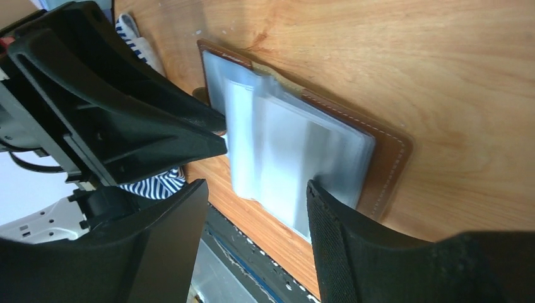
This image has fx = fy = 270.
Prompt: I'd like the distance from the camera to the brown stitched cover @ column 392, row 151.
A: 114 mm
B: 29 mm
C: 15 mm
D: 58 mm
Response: A

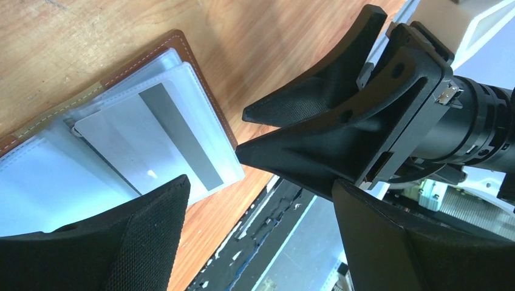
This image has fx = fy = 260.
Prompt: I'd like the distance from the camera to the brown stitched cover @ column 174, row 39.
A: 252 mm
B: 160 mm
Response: B

